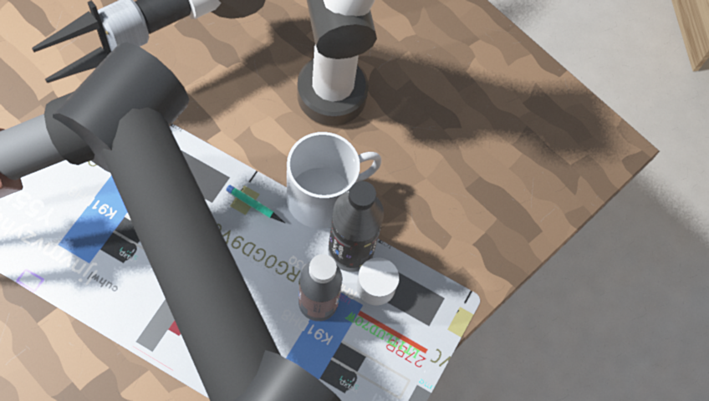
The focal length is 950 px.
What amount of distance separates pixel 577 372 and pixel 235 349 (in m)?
1.398

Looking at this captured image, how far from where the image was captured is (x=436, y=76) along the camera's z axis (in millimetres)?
1325

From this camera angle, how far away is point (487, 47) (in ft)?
4.432

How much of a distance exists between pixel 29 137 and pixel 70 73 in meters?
0.160

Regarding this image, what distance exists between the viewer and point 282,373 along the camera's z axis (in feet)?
2.661

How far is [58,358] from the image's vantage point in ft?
3.706

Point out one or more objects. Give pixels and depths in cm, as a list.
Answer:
- pen (252, 203): 121.7 cm
- mug (323, 175): 124.6 cm
- bottle (355, 226): 107.5 cm

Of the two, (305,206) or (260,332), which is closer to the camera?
(260,332)

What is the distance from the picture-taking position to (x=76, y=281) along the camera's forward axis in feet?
3.832

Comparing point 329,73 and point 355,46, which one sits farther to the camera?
point 329,73

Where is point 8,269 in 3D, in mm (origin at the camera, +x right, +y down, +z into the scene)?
(-426, 85, 1168)

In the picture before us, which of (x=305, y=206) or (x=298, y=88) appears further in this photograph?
(x=298, y=88)

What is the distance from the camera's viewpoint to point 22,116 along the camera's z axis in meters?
1.253

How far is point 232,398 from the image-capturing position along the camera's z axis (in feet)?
2.684

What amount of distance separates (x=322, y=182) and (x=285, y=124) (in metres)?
0.101

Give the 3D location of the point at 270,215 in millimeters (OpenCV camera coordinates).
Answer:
(-108, 20, 1213)

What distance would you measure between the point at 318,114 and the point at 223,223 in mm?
192

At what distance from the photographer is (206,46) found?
1.317m
